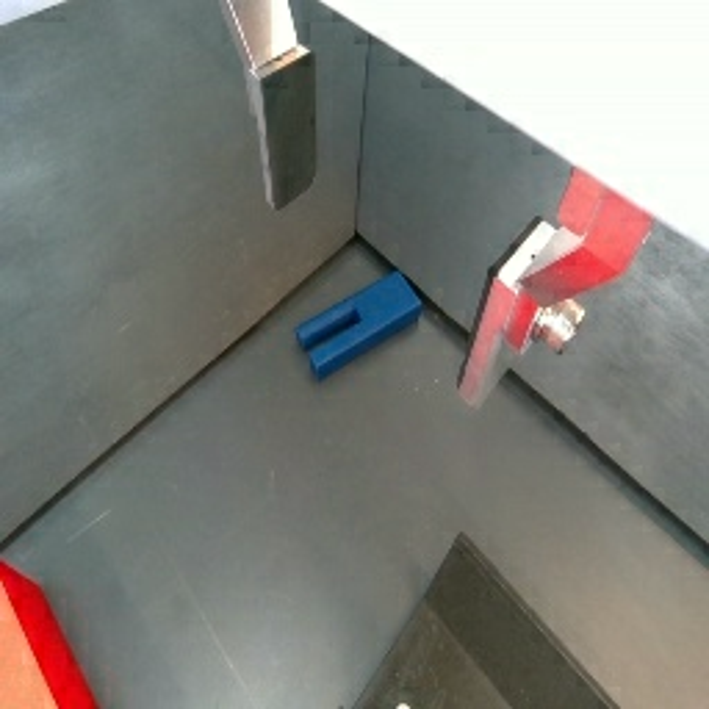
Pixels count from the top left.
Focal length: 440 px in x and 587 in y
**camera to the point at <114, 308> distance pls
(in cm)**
31 cm.

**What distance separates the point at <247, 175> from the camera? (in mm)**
352 mm.

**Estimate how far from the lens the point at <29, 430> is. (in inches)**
11 in.

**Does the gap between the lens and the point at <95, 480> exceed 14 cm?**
Yes.

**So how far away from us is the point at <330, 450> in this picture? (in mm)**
318 mm.

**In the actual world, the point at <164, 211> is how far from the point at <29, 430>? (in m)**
0.14 m.

